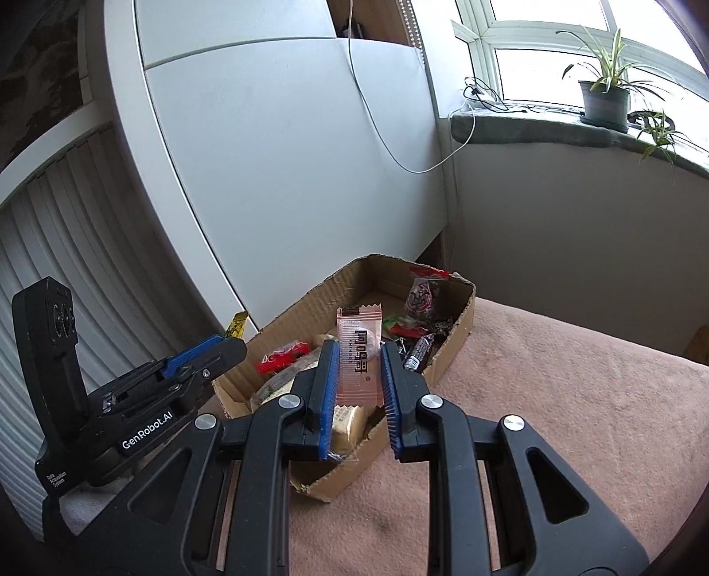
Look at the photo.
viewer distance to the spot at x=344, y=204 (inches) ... 17.2
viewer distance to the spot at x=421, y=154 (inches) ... 22.9
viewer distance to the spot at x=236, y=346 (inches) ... 6.7
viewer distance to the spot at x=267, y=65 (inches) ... 10.2
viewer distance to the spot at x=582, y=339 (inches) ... 9.2
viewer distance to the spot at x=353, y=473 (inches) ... 7.1
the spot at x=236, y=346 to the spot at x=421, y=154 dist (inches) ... 23.0
